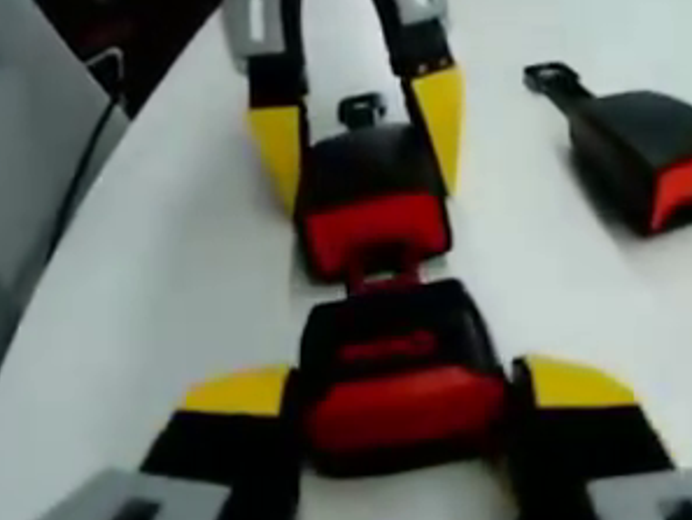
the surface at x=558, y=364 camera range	4.2 inches
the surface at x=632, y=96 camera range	6.8 inches
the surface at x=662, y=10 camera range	12.2 inches
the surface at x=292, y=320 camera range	6.6 inches
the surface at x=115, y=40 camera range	55.1 inches
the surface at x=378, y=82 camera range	11.8 inches
